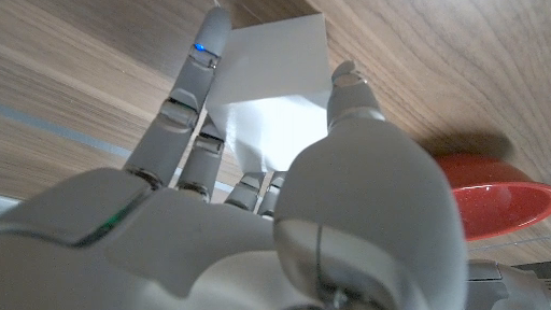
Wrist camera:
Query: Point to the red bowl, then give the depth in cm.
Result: (496, 200), 27.7 cm
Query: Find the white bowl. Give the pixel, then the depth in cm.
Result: Not visible
